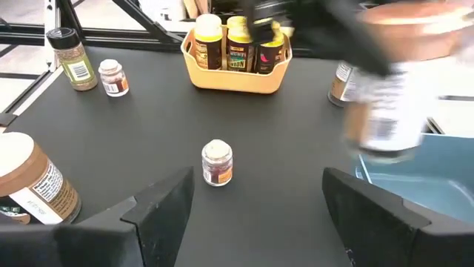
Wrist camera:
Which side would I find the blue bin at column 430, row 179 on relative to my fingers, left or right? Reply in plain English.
The blue bin at column 430, row 179 is positioned to the gripper's right.
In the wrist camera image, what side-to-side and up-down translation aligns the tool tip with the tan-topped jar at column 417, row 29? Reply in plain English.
To center the tan-topped jar at column 417, row 29 on the tool axis, the gripper moves 93mm to the right and 64mm up.
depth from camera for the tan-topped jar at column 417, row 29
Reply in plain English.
Relative to the camera, the tan-topped jar at column 417, row 29 sits at a depth of 136mm.
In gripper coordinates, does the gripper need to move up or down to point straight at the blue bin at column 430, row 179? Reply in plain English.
In the gripper's frame, the vertical direction toward the blue bin at column 430, row 179 is down.
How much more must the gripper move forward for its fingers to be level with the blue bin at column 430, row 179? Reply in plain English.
The forward distance from the fingertips along the approach axis to the blue bin at column 430, row 179 is 208mm.
